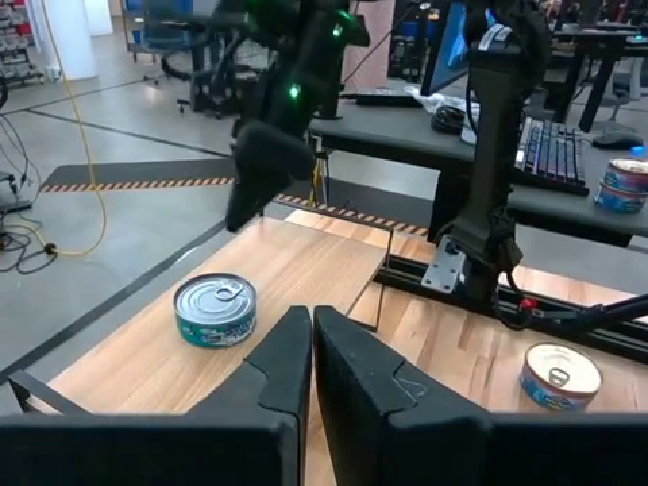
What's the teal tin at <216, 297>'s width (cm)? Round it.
roughly 8 centimeters
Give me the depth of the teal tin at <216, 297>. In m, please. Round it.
roughly 0.45 meters
